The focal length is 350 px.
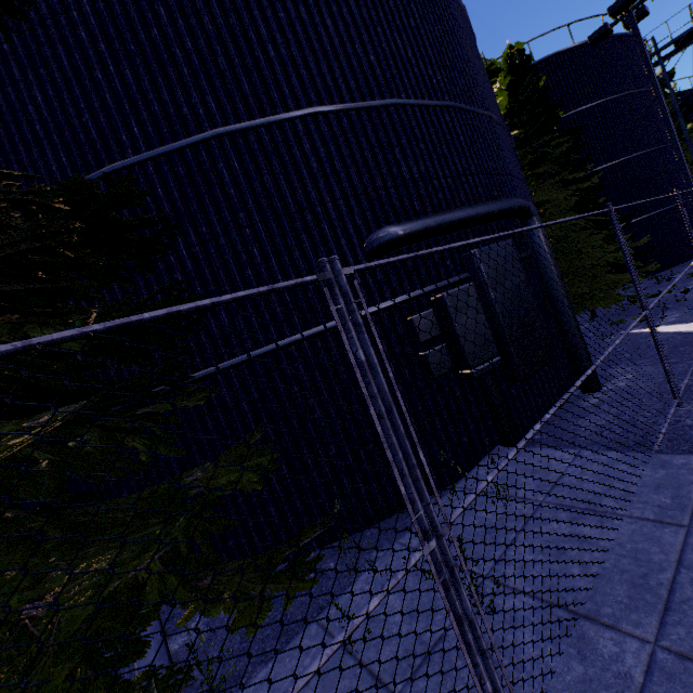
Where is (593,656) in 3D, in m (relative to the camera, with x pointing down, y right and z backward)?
(2.07, 1.65, -2.31)

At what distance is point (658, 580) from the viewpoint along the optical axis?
2631mm

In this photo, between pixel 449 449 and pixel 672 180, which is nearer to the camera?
pixel 449 449

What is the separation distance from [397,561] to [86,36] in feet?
26.0

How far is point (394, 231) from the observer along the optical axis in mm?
4957

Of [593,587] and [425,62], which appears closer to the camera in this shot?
[593,587]

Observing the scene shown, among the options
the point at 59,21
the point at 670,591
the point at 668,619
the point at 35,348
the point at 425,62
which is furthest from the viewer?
the point at 425,62

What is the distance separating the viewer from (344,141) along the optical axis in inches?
209

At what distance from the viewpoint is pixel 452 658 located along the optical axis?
264cm

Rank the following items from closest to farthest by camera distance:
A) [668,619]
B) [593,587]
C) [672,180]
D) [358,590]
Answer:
[668,619] → [593,587] → [358,590] → [672,180]

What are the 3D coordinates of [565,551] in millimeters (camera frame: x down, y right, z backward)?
(1896, 2026, -3201)

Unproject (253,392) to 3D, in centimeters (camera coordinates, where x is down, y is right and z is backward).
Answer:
(66, -132, -493)

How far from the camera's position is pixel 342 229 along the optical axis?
17.0 feet

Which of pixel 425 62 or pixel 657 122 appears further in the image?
pixel 657 122

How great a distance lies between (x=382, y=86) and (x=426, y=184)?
5.69 ft

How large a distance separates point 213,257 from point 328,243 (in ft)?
5.41

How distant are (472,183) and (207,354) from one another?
18.1 feet

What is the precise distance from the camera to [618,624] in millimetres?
2443

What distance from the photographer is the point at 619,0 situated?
1166 cm

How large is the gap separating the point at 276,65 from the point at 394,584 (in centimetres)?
644

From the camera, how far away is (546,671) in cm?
233

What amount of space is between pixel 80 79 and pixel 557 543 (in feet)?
26.5

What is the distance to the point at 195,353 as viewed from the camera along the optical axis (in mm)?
4879
